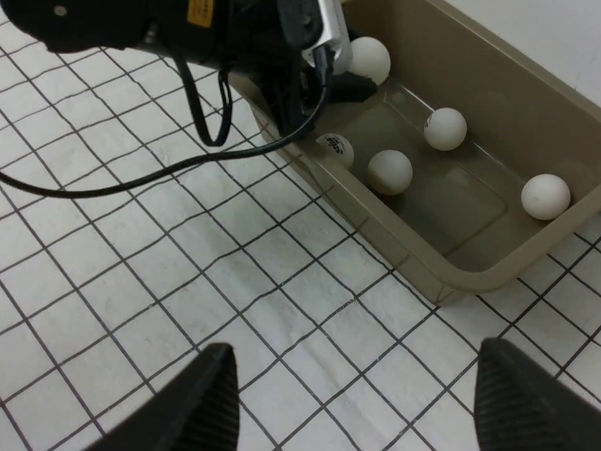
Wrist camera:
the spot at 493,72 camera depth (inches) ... 19.6
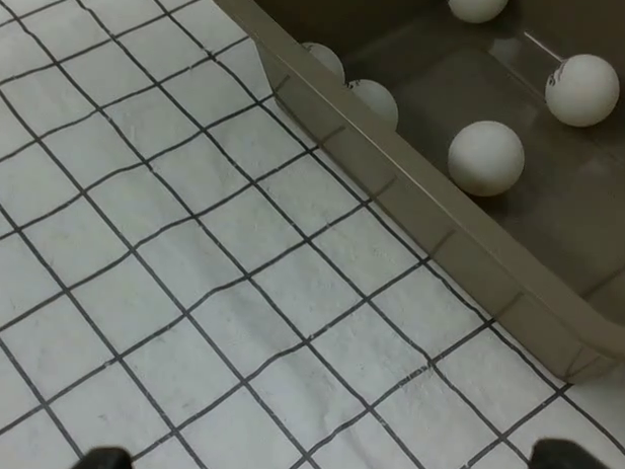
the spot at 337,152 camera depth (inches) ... 19.9
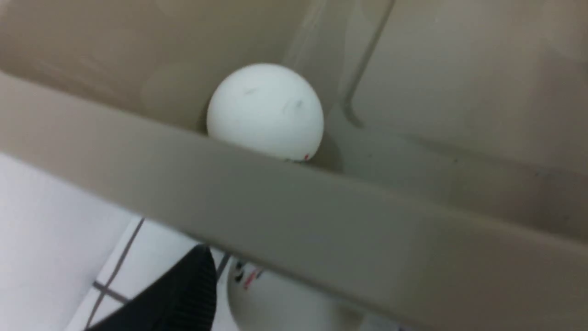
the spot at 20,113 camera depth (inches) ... 3.0
